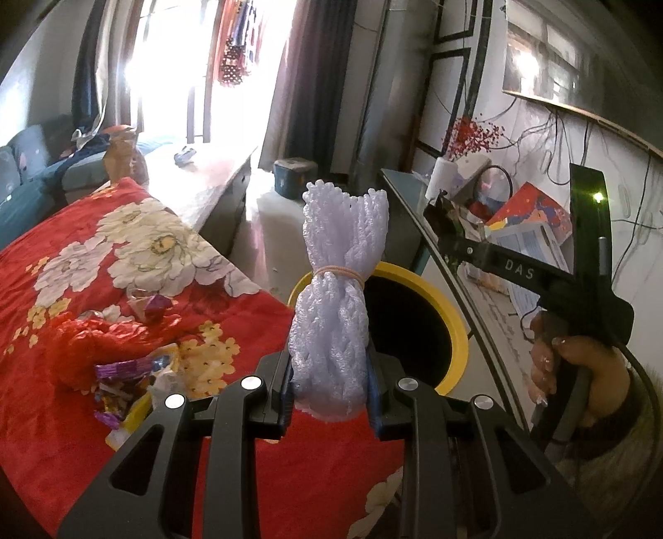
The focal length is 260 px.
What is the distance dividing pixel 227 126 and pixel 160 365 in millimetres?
2725

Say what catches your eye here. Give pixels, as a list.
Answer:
- crumpled red plastic bag (100, 344)
- red floral blanket (83, 257)
- rubber band (338, 273)

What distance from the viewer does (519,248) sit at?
0.60m

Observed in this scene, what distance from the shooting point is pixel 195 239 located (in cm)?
31.7

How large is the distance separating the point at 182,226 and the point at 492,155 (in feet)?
3.84

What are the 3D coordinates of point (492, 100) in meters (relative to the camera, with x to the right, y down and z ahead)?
(0.778, -0.821, 0.822)

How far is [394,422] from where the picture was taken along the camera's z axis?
63 millimetres

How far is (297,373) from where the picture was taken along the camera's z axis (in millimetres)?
85

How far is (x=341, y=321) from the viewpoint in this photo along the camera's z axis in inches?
3.99

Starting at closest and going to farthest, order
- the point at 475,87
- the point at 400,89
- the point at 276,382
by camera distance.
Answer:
the point at 276,382 < the point at 475,87 < the point at 400,89

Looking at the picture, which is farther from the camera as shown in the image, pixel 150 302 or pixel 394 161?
pixel 394 161

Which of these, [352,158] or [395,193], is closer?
[395,193]

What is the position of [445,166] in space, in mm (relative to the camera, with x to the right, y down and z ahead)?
(471, -429, 900)

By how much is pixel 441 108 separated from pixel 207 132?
2.02 metres

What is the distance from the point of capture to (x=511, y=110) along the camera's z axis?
0.72 metres

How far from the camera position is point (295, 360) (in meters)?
0.09

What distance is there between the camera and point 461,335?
34.0 cm

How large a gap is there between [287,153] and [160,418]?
207.9cm
